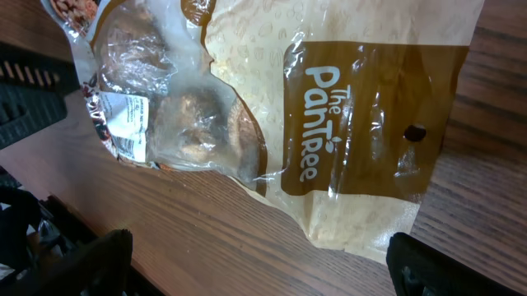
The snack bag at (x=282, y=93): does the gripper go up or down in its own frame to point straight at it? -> up
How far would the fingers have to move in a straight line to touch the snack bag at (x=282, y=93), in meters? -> 0.061 metres
